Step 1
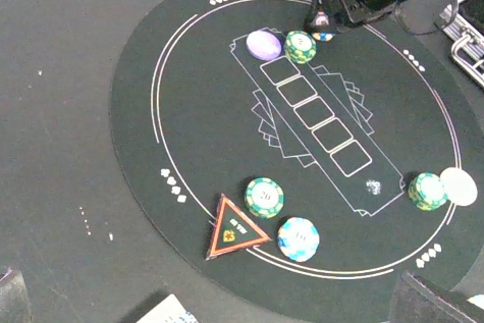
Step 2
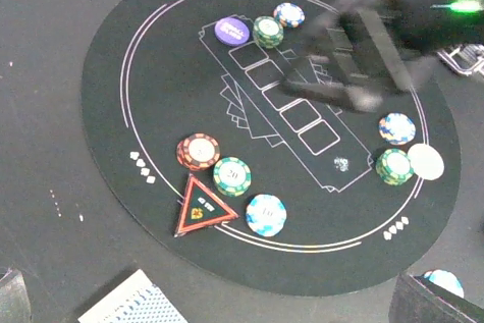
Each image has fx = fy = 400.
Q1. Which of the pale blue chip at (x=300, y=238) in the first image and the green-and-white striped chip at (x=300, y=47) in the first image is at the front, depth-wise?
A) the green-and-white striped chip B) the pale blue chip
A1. B)

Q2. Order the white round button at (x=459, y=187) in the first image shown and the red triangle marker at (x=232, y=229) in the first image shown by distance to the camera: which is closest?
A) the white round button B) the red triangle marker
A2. B)

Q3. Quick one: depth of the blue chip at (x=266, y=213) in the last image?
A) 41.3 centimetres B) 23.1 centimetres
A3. A)

